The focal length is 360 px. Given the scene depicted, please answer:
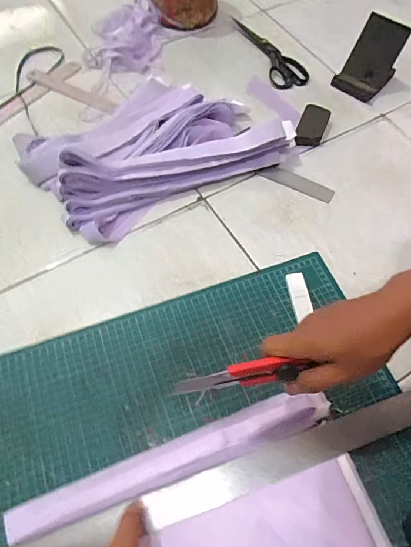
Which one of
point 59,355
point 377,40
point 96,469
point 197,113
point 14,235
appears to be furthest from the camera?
point 377,40

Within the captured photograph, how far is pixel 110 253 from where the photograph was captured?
1.834 feet

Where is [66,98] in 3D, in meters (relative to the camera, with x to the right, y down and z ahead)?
(-0.245, -0.303, 0.704)

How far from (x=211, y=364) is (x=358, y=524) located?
247 mm

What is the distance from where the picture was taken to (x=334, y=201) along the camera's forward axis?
60.6 cm

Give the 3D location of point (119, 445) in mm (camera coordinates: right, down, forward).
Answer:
(-103, 207, 418)

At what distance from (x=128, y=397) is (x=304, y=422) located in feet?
0.724

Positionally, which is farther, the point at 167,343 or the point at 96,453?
the point at 167,343

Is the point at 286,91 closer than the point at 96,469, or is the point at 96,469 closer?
the point at 96,469

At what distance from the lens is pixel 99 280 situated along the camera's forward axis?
53.4cm

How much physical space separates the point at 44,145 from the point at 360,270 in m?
0.514

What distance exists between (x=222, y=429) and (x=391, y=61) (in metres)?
0.776

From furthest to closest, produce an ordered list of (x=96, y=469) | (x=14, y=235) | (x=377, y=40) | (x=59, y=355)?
(x=377, y=40) → (x=14, y=235) → (x=59, y=355) → (x=96, y=469)

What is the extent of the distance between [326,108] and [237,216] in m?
0.296

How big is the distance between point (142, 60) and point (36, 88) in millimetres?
206

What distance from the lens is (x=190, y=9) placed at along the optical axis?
80.8cm

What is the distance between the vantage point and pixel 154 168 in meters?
0.602

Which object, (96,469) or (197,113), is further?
(197,113)

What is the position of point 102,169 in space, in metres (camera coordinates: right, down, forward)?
(-0.157, -0.154, 0.593)

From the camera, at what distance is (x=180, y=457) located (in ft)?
1.291

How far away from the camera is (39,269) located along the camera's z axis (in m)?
0.545

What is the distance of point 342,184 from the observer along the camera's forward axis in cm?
62.2

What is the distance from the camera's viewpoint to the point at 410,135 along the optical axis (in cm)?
67.7
